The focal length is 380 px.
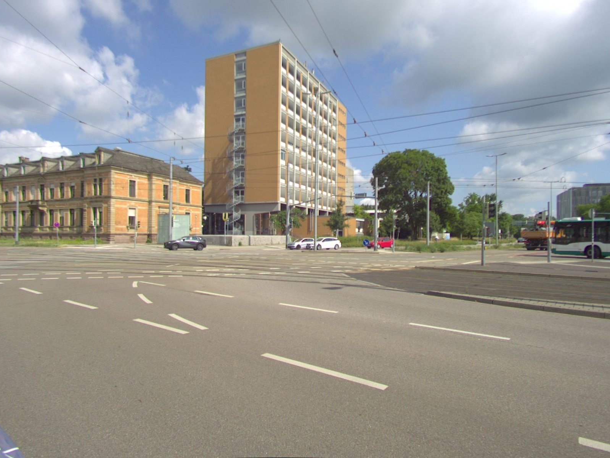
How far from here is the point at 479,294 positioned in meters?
10.8

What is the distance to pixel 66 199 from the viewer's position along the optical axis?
2268 inches

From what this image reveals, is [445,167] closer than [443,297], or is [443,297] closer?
[443,297]

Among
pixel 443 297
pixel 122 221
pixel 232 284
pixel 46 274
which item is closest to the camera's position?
pixel 443 297

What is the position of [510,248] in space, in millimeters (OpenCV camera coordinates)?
(26958, 2497, 51909)

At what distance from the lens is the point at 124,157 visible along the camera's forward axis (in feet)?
189

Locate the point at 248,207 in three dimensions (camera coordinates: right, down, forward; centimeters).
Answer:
(-1137, -422, 7595)

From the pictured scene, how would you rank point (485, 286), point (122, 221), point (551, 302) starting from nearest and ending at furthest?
1. point (551, 302)
2. point (485, 286)
3. point (122, 221)

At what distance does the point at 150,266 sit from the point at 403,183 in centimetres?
6723

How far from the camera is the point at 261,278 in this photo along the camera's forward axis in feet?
45.7

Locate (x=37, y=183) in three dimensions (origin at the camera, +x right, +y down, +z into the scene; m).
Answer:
(-44.29, -7.30, 60.37)

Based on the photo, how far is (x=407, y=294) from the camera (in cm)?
1033

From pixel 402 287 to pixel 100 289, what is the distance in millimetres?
8803

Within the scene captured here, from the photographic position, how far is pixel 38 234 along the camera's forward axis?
5987 centimetres

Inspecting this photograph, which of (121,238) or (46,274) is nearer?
(46,274)

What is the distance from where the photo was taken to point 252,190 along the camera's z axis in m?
75.2

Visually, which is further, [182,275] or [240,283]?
[182,275]

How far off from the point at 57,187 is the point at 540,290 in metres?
66.3

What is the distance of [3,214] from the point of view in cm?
6445

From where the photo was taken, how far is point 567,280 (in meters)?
14.8

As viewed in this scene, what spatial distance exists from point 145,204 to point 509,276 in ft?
177

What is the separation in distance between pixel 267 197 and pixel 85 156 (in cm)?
3192

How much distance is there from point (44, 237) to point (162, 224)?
78.2 ft
